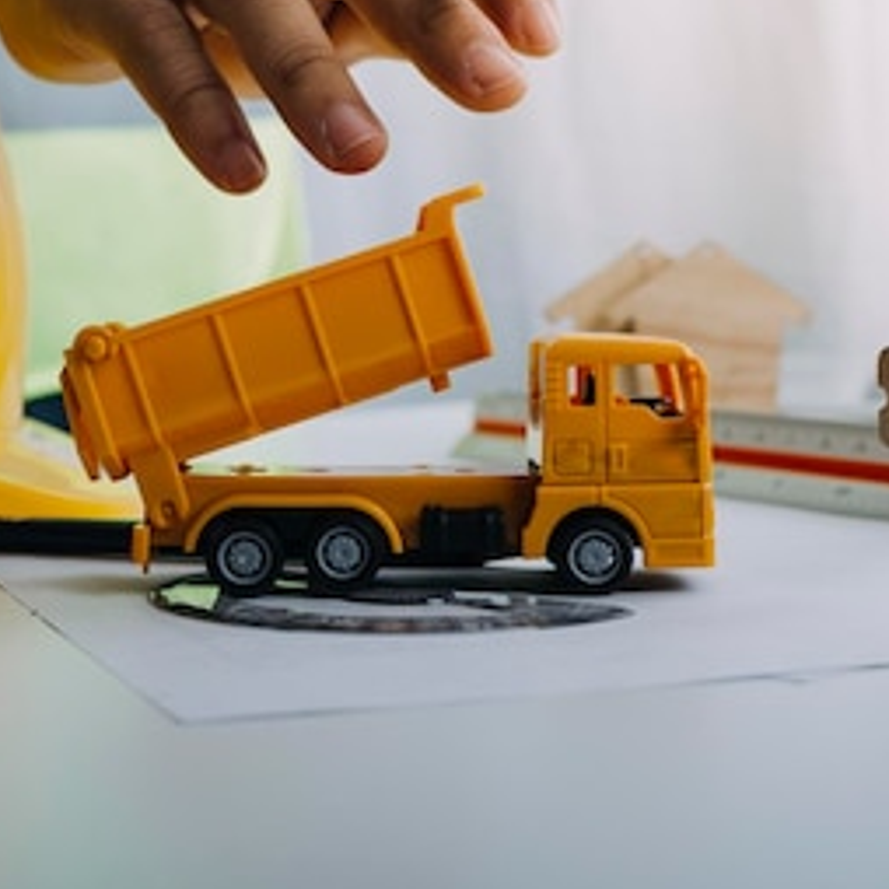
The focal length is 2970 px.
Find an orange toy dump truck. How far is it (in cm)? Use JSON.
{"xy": [376, 348], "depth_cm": 67.4}
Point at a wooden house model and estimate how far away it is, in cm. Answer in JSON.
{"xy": [694, 313], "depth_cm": 97.9}
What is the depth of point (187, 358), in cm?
67.7
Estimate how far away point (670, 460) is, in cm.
66.7
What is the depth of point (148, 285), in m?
1.207
